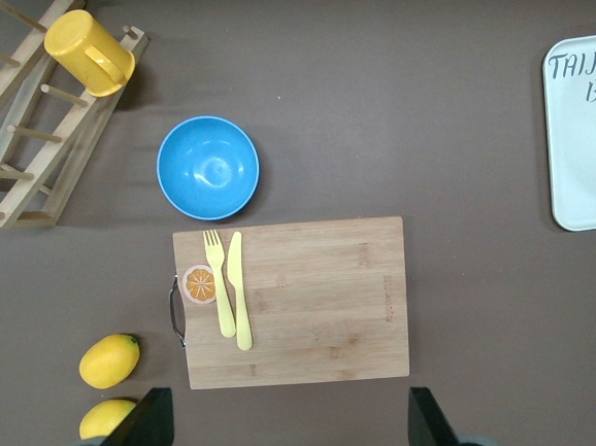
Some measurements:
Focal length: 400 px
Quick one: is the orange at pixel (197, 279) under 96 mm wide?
Yes.
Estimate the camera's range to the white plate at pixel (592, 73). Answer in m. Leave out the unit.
0.552
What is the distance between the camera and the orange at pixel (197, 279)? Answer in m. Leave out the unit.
0.571
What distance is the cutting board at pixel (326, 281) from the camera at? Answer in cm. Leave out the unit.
57.4
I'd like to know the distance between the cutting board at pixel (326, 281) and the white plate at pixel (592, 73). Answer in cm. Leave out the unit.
47.2
